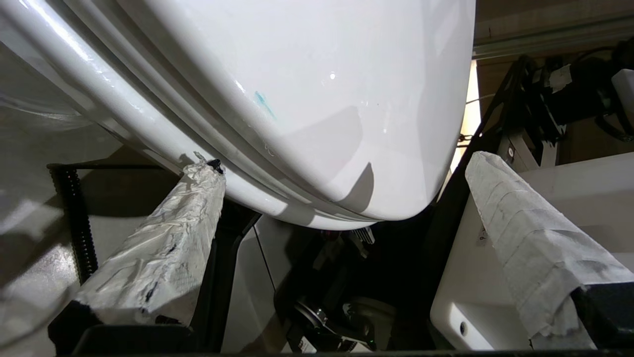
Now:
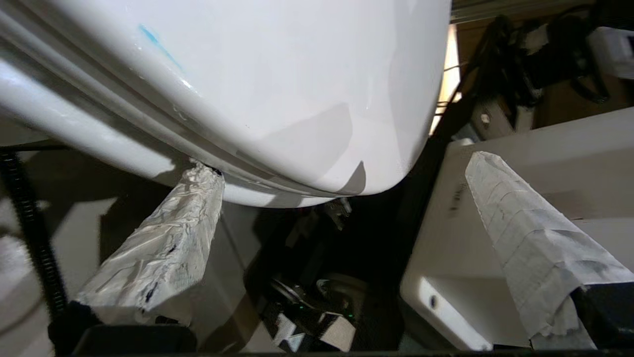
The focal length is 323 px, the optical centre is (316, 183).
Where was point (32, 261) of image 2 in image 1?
[77, 271]
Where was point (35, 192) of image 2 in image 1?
[87, 207]
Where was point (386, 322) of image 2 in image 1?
[415, 346]
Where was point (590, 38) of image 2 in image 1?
[614, 79]
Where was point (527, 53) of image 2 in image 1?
[552, 91]
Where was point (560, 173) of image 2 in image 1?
[587, 208]
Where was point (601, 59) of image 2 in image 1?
[626, 98]
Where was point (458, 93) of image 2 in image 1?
[484, 127]
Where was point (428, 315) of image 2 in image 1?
[457, 341]
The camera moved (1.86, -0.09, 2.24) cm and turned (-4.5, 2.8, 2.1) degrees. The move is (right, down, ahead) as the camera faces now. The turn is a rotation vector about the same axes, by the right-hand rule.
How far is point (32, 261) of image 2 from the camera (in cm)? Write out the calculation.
Match in image 1: (77, 271)
Lens distortion: small
With the camera's turn undone = (77, 271) rotated by (4.5, -2.8, -2.1) degrees = (60, 256)
Disparity in x = 60 − 32 = 28 px
Pixels from centre = 60 − 316 = -256 px
Depth = (focal length × move right − pixels from centre × move ahead) / disparity = (323 × 1.86 − (-256) × 2.24) / 28 = (600.78 − (-573.44)) / 28 = 1174.22 / 28 = 41.9 cm
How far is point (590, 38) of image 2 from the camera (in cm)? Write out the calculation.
Match in image 1: (614, 79)
Lens distortion: small
With the camera's turn undone = (614, 79) rotated by (4.5, -2.8, -2.1) degrees = (590, 45)
Disparity in y = 45 − 38 = 7 px, too small to triangulate
Depth ≈ 41.8 cm
